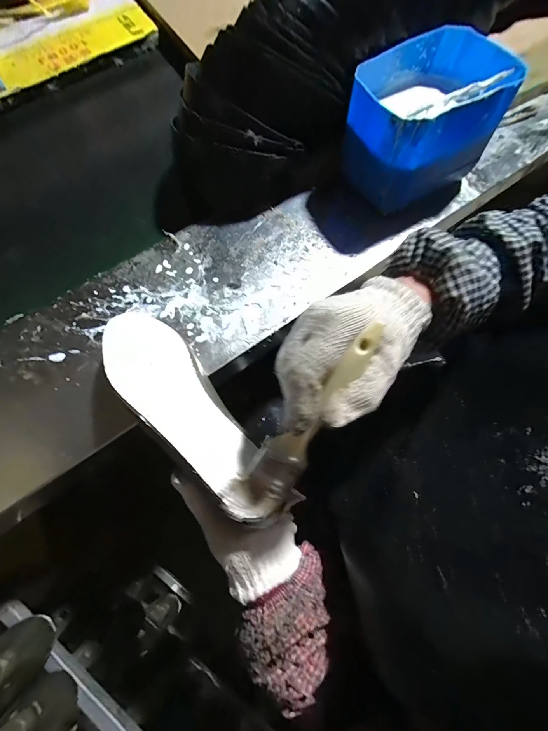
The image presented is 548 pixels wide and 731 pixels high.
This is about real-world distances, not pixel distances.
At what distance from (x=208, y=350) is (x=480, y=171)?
520 mm

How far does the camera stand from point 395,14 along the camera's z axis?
0.36 meters

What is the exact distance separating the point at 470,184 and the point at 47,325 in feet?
2.14

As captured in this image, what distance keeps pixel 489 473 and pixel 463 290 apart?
12.8cm

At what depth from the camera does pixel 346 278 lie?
41.5 cm

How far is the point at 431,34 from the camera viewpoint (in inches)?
15.90

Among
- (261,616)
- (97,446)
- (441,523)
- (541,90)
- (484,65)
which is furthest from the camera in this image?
(541,90)

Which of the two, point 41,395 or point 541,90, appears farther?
point 541,90

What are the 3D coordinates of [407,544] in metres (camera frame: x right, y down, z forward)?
(0.093, 0.124, 0.212)

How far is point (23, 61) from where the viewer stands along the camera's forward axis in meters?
0.58

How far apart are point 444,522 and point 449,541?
0.039 ft

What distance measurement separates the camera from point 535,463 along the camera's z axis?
7.42 inches

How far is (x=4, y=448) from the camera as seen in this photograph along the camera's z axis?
33.9cm

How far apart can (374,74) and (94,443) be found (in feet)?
1.93

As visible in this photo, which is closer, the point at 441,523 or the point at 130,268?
the point at 441,523

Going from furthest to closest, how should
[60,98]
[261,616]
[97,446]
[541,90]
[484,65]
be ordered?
[60,98] → [541,90] → [484,65] → [97,446] → [261,616]

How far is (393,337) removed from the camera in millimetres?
203

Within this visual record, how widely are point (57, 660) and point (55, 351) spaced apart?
1.400ft

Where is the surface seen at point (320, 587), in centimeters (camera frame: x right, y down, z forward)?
(4.1, 19.4, 26.6)

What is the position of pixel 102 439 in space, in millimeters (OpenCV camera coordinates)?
(-192, 83, 342)

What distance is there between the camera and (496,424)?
0.22 metres

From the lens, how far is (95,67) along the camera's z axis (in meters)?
0.61

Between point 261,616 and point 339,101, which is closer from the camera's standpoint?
point 261,616
